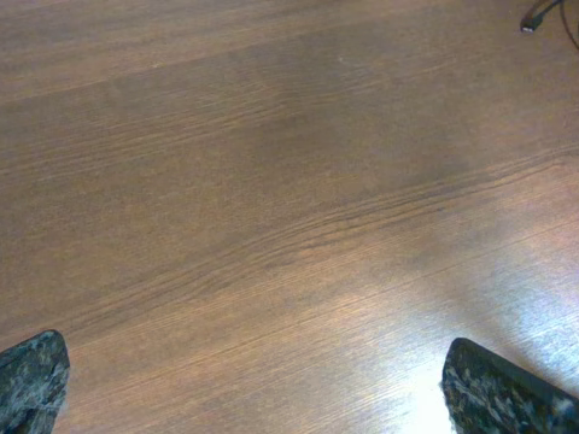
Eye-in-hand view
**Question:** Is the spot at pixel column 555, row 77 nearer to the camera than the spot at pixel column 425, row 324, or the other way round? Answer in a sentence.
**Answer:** The spot at pixel column 425, row 324 is the nearer one.

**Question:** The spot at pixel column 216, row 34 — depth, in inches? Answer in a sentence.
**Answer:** That's 19.4 in.

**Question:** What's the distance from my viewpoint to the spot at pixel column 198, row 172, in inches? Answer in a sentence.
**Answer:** I'd say 17.4 in.

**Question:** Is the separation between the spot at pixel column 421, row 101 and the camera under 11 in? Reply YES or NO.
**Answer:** NO

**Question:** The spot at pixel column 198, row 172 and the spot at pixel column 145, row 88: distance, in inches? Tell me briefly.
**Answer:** Around 4.9 in, point to point.

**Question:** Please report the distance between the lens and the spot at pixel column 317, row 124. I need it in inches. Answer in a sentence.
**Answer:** I'd estimate 19.2 in.

